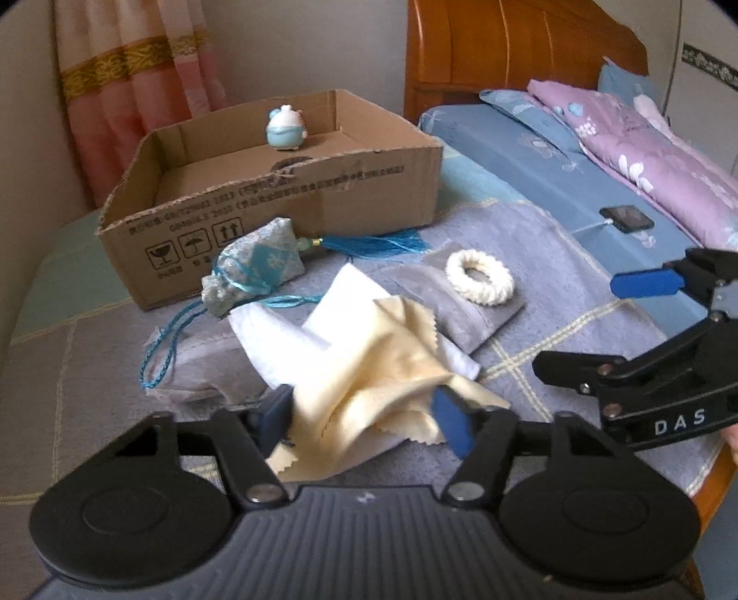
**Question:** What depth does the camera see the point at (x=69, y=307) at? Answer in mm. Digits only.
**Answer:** 226

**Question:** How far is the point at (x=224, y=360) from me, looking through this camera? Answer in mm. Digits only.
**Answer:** 167

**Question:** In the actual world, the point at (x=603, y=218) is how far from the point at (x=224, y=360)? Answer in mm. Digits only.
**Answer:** 676

